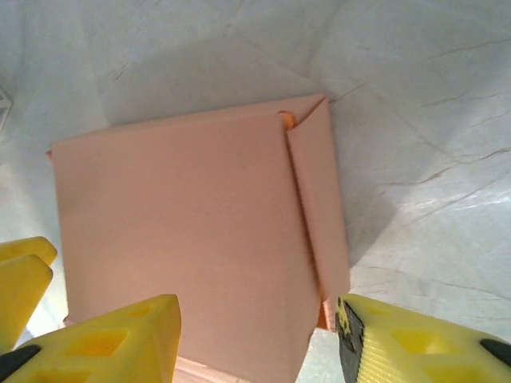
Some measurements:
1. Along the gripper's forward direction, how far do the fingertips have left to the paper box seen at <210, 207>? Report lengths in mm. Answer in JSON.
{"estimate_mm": 41}
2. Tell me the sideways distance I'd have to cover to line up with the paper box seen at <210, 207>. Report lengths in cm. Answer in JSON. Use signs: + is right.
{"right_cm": -1.8}
